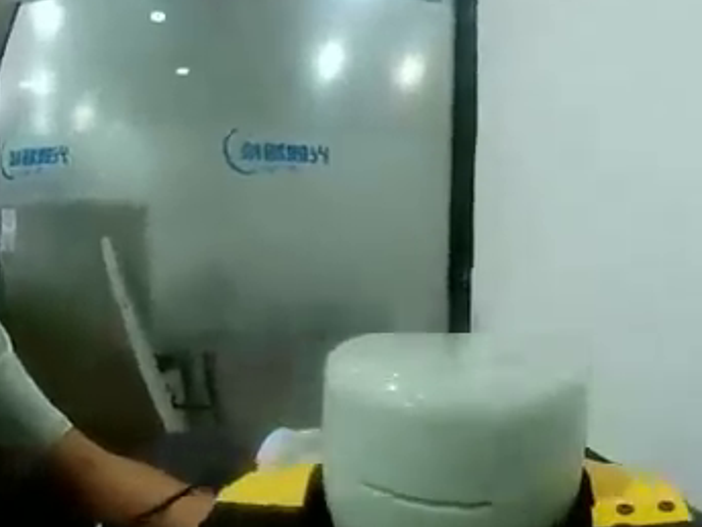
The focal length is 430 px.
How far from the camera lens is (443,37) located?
960 millimetres

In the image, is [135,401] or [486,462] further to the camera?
[135,401]

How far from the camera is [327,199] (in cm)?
94.9

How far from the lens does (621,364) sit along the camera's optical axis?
0.50m

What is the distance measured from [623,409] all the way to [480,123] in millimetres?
697

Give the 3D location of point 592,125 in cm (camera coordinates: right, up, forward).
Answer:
(35.5, 21.5, 55.3)

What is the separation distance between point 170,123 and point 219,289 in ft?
1.26

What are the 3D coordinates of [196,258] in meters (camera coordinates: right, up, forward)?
(-0.344, 0.012, 0.913)

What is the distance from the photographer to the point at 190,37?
0.87 meters

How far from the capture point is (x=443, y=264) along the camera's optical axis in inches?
39.36

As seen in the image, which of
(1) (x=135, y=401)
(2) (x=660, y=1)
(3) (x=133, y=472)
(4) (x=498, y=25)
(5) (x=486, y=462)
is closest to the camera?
(5) (x=486, y=462)

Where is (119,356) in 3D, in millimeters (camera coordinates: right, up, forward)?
(-558, -207, 896)

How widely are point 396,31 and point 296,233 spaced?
539mm

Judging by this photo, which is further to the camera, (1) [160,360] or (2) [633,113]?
(1) [160,360]

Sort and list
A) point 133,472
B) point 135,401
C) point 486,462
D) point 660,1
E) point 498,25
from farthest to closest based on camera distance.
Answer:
1. point 135,401
2. point 498,25
3. point 660,1
4. point 133,472
5. point 486,462

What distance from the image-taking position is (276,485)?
0.09 metres

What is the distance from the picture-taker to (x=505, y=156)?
81.8 cm

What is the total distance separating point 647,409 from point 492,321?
442 millimetres

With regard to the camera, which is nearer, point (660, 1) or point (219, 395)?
point (660, 1)

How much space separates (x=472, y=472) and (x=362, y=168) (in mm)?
925

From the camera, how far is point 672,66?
0.39m

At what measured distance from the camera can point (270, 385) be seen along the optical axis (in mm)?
956

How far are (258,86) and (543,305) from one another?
75.6cm
